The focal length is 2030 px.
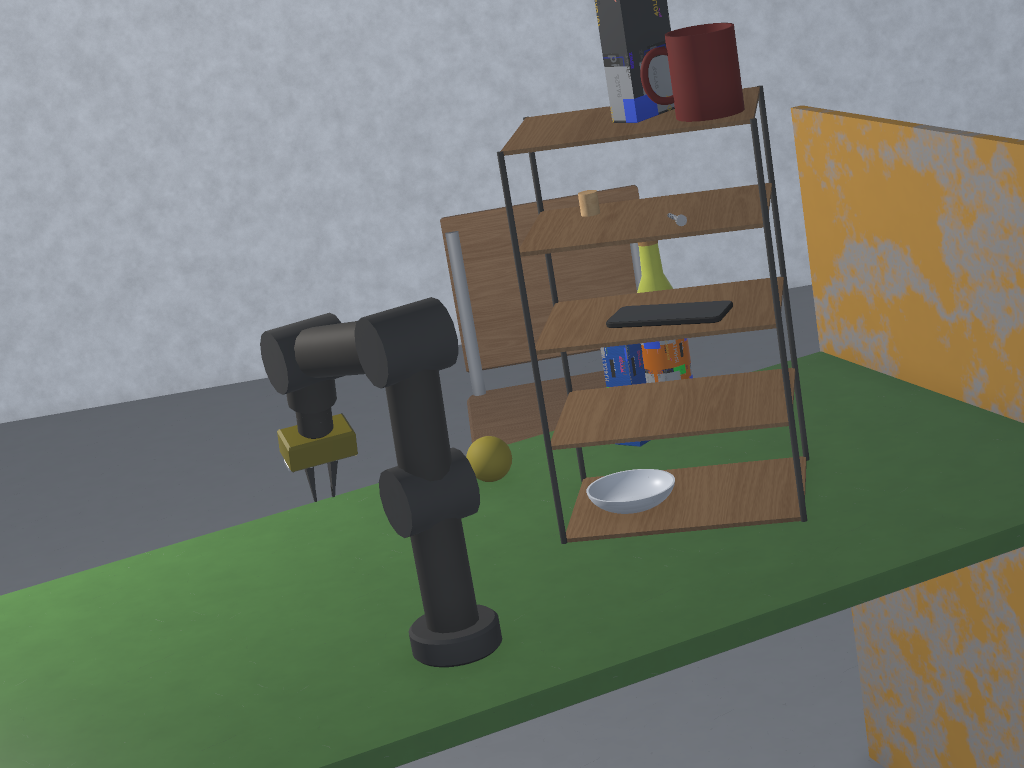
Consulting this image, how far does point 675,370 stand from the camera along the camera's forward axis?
300.0cm

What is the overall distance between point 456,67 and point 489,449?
3.48 m

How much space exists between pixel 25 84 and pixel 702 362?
7.272 feet

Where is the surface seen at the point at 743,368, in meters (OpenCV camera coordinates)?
(0.657, -0.044, 5.762)

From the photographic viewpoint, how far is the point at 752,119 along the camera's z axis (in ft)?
8.08

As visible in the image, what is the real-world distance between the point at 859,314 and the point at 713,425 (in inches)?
25.35

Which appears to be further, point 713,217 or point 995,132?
point 995,132

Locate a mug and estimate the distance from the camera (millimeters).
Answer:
(700,72), 2485 millimeters

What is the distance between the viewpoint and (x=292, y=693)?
2365mm

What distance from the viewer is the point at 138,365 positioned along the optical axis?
643.7 cm

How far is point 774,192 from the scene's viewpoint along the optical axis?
2.71m

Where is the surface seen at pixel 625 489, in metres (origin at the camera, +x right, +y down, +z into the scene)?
(0.156, 0.145, 2.788)

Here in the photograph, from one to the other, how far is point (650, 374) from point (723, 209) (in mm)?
458

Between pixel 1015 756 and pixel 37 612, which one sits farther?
pixel 1015 756

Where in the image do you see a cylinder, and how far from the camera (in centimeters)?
(589,203), 269.0 centimeters

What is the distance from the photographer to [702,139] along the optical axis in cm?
633.5

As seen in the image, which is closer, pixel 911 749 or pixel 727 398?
pixel 727 398

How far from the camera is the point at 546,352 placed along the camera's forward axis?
2.60 metres

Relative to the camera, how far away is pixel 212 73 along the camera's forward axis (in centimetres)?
619.0
